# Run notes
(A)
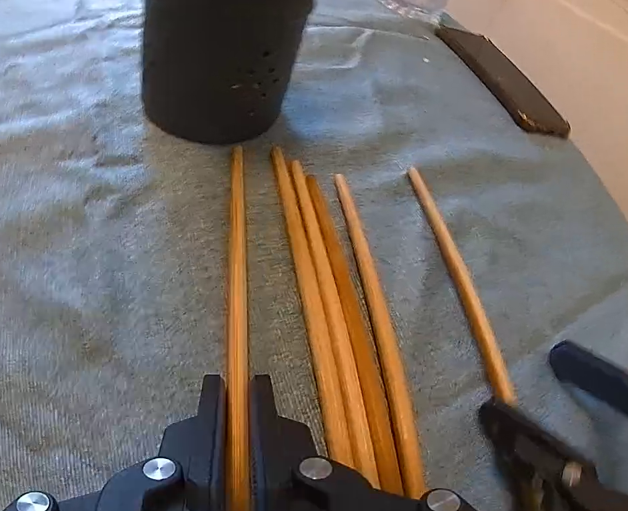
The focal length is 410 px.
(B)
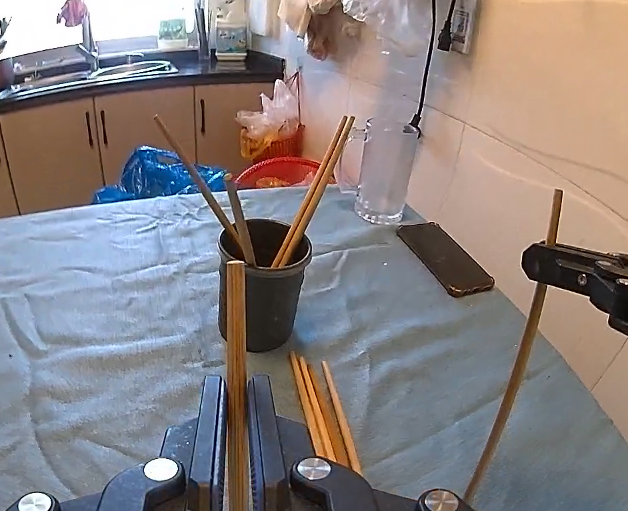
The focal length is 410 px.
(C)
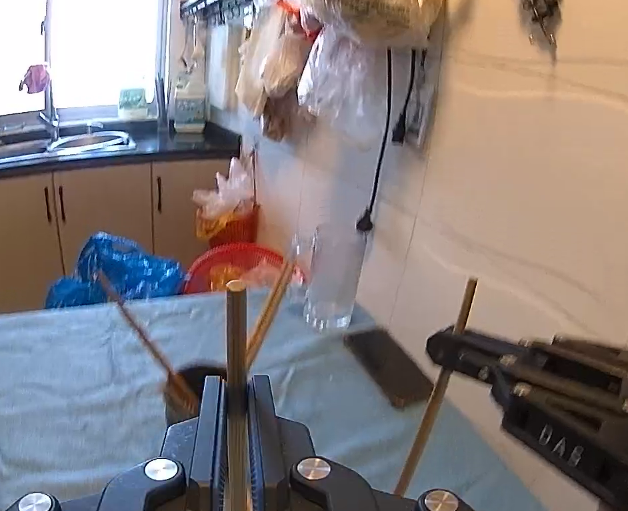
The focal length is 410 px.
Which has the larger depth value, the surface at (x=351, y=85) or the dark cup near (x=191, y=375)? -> The surface at (x=351, y=85).
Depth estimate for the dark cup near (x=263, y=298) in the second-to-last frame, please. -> 34.5 centimetres.
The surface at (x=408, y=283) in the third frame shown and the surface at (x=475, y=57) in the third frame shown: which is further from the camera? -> The surface at (x=408, y=283) in the third frame shown.
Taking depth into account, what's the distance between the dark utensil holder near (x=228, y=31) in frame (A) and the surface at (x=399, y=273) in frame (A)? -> 12.1 centimetres.
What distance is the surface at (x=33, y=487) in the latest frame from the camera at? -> 28.7 centimetres.
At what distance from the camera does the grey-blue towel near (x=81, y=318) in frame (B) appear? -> 37.6 centimetres.
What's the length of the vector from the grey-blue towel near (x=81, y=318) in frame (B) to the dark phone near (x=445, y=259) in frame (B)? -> 47.0 centimetres.
